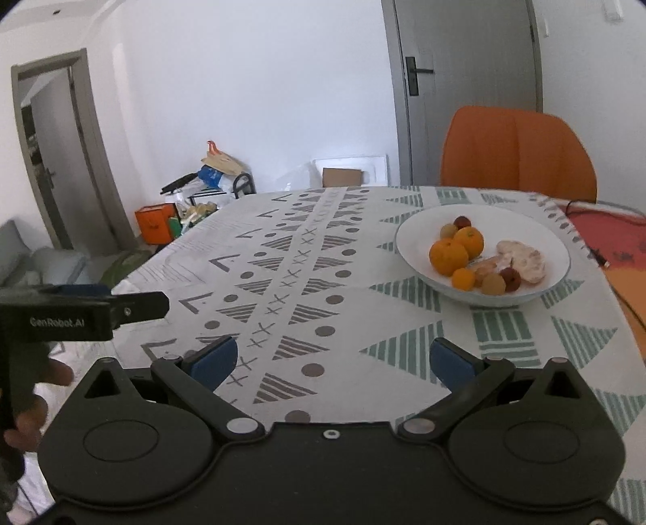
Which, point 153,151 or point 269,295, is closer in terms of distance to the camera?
point 269,295

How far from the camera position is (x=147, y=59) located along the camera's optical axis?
161.7 centimetres

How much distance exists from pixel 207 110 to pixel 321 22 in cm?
99.6

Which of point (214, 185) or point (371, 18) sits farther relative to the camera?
point (214, 185)

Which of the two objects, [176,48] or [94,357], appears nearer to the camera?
[94,357]

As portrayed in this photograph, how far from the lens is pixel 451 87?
135.4cm

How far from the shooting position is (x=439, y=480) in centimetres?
4.0

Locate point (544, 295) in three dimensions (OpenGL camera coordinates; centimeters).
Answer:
(22.8, -3.1, -26.6)

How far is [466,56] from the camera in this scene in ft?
4.035

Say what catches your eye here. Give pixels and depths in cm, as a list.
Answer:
- orange chair (516, 155): 69.3 cm
- white bowl (416, 246): 34.3 cm

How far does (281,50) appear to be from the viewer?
1475 millimetres

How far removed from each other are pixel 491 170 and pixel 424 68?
105.2 cm

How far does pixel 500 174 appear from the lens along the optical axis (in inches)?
27.78

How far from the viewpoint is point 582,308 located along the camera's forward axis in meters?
0.234

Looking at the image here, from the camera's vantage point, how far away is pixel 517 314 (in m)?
0.255

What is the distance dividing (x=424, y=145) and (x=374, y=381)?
1.654 meters

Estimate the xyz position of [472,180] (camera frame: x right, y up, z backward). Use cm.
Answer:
(36.5, 22.6, -70.3)

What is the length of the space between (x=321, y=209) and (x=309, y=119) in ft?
4.636
